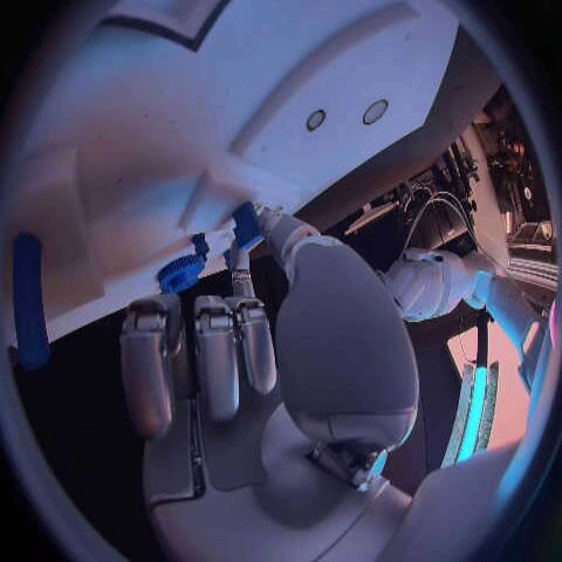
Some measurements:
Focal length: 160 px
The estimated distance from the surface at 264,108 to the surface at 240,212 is 7.2 cm.
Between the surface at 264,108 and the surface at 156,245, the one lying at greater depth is the surface at 156,245.
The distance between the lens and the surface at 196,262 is 16.7 cm.
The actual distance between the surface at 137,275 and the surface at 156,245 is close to 5.0 cm.
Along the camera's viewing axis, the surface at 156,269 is 14.1 cm out.
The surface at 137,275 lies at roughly 12.3 cm from the camera.
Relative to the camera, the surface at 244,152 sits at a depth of 7.3 cm.
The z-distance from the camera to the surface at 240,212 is 12.1 cm.
